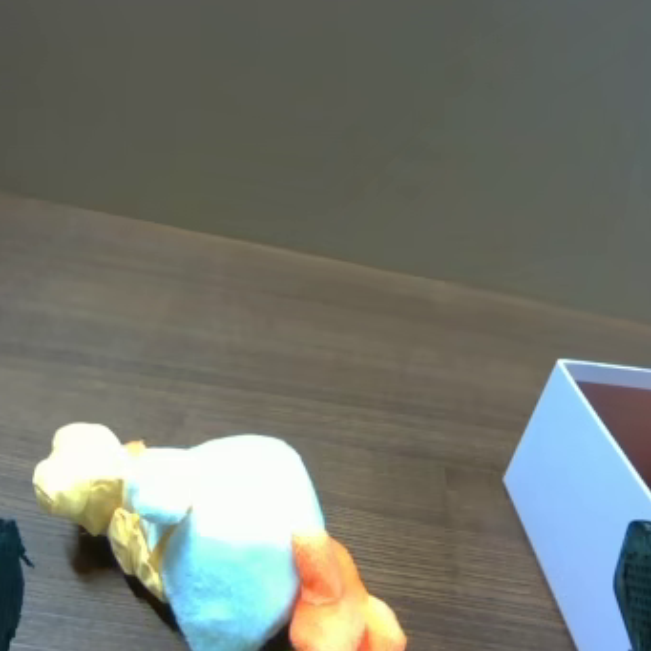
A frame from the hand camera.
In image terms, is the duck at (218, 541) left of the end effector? Yes
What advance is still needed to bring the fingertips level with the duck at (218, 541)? Approximately 106 millimetres
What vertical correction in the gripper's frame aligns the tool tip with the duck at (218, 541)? Down 103 millimetres
